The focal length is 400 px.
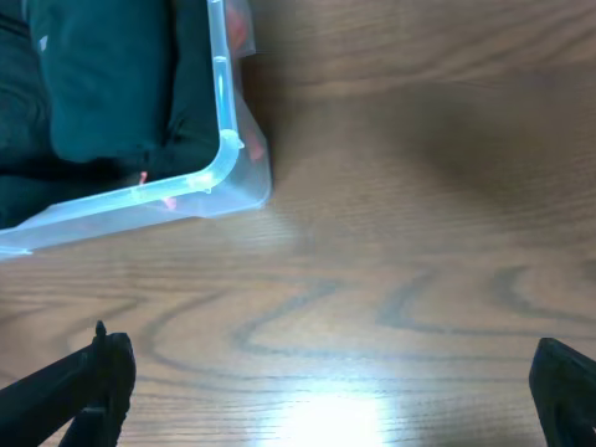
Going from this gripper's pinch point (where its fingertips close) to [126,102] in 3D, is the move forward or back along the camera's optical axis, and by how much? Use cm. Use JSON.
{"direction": "forward", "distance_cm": 17.9}

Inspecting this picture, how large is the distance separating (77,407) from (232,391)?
1.033 ft

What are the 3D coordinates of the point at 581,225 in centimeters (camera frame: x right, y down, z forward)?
(23.7, 0.2, 31.5)

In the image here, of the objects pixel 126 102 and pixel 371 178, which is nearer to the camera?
pixel 126 102

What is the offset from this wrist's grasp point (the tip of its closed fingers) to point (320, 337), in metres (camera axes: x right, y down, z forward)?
(0.013, 0.066, 0.263)

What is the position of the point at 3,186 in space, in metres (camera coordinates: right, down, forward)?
(-0.187, -0.023, 0.272)

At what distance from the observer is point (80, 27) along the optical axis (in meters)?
0.29

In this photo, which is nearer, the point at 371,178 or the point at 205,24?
the point at 205,24

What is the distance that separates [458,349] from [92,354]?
1.010 feet

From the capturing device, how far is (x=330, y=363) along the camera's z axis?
0.35 m

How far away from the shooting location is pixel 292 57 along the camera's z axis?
1.374 ft

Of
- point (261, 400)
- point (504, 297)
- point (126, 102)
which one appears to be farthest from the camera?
point (261, 400)

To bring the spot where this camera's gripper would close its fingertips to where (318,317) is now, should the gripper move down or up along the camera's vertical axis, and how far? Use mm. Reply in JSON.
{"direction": "down", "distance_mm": 50}

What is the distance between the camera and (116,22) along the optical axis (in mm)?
279

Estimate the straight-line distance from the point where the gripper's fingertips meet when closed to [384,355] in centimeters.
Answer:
26.6

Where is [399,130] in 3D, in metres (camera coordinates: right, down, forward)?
(0.096, -0.087, 0.373)

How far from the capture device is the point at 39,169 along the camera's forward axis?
32.9cm

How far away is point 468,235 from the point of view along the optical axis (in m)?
0.34

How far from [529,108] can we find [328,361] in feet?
0.95

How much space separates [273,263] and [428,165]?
17.0cm

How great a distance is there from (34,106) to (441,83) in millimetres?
367

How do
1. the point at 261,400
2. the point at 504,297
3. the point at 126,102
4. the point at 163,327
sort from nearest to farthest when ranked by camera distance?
the point at 126,102 → the point at 504,297 → the point at 261,400 → the point at 163,327

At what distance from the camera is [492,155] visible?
34.5 centimetres

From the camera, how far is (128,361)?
9.9 cm

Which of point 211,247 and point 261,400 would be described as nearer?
point 261,400

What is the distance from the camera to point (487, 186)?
13.46 inches
